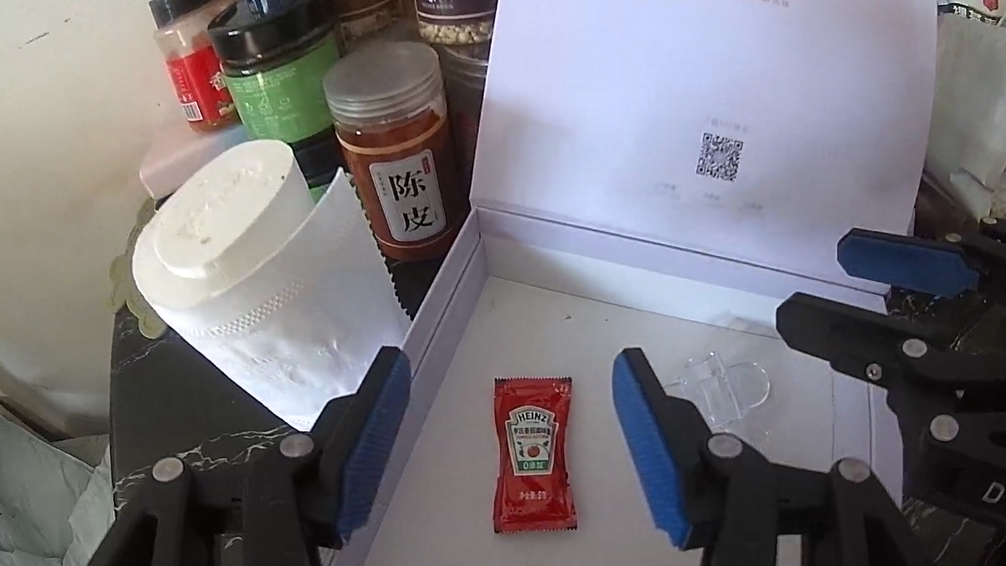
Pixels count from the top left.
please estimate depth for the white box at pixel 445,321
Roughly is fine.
21 centimeters
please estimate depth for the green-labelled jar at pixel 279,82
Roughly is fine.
20 centimeters
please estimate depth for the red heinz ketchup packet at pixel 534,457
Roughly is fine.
19 centimeters
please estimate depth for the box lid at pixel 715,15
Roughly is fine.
17 centimeters
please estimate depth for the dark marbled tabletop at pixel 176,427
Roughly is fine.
20 centimeters
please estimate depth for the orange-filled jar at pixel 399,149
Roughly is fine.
21 centimeters
